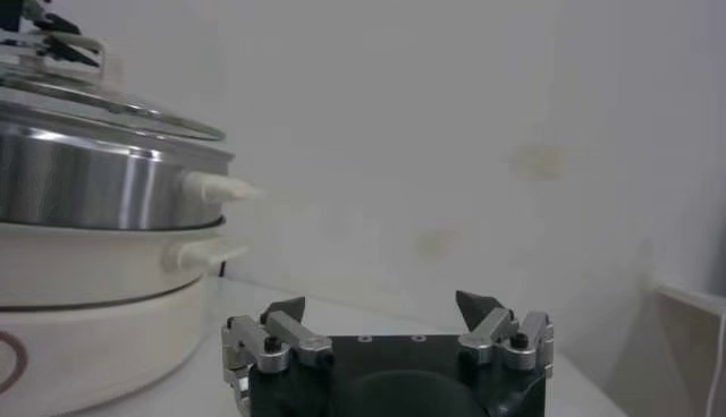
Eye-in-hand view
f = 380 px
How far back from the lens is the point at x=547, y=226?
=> It's about 64.7 cm away.
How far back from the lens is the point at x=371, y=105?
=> It's about 65.7 cm away.
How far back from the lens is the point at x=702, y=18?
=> It's about 62.5 cm away.
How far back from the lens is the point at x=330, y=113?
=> It's about 66.1 cm away.
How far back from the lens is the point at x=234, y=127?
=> It's about 67.1 cm away.
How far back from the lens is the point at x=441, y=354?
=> It's about 15.5 cm away.
